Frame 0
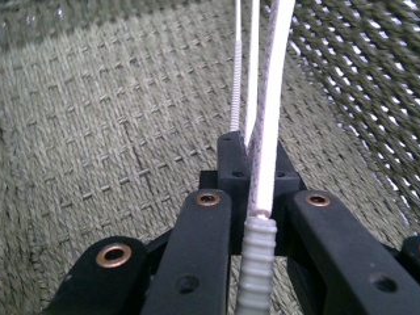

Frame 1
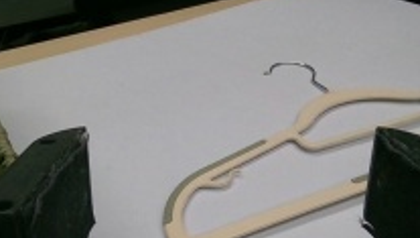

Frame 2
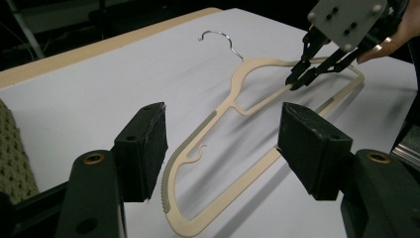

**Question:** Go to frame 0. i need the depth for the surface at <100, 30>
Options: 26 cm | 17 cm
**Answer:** 26 cm

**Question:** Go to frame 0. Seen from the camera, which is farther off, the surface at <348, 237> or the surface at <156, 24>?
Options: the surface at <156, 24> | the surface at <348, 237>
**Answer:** the surface at <156, 24>

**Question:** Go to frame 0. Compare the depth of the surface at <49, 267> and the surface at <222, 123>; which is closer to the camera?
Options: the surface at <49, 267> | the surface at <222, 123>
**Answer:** the surface at <49, 267>

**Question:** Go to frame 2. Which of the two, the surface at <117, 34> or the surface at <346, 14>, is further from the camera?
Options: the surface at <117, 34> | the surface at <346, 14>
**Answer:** the surface at <117, 34>

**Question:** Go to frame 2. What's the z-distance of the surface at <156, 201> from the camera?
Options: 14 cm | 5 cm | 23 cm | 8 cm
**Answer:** 23 cm

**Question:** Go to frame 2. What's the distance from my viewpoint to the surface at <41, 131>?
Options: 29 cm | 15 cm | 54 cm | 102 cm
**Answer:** 29 cm

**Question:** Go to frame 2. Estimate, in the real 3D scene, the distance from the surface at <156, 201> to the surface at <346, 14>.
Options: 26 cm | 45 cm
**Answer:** 26 cm

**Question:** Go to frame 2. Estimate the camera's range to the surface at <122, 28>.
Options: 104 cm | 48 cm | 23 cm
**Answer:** 104 cm

